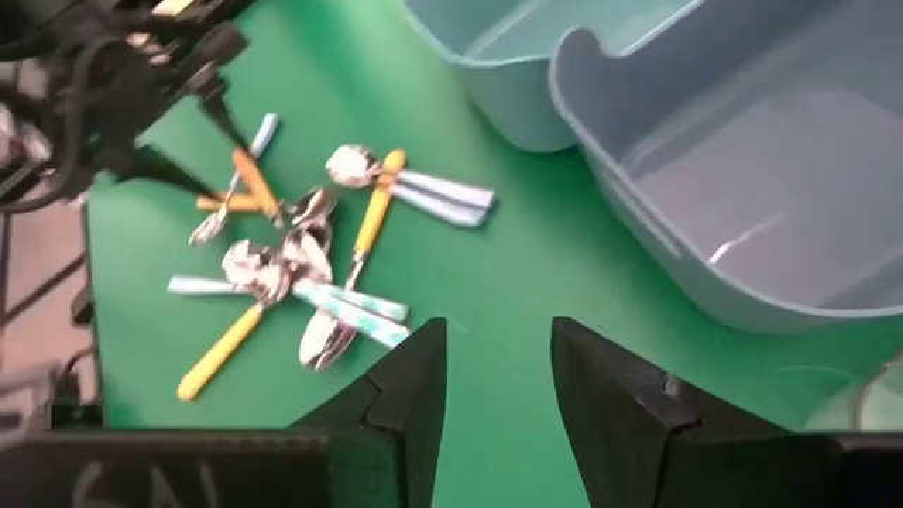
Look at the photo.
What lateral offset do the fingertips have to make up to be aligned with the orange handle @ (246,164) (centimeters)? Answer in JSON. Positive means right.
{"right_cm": -19.6}
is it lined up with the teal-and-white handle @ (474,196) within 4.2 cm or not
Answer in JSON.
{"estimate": true}
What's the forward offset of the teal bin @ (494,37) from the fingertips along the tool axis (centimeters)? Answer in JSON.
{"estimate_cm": 34.7}
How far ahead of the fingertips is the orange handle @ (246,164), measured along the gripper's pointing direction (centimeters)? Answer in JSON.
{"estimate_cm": 30.9}
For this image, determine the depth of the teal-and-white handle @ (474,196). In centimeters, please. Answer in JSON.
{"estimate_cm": 34.0}
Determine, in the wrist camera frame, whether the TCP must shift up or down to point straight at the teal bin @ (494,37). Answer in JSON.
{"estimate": "up"}
